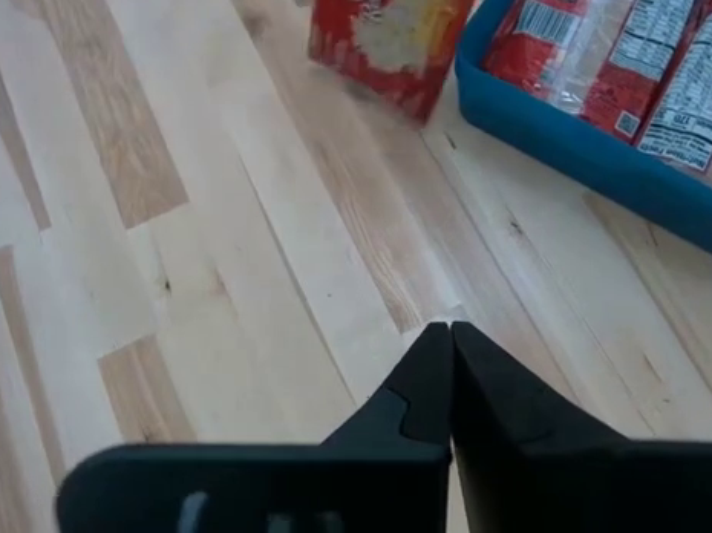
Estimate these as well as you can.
Only counting the approach direction, the red butter popcorn bag at [388, 25] is forward of the fingertip plane by 26.0 cm.
For a straight-on approach to the red butter popcorn bag at [388, 25], shift the end effector 1.8 cm left and 8.7 cm up.
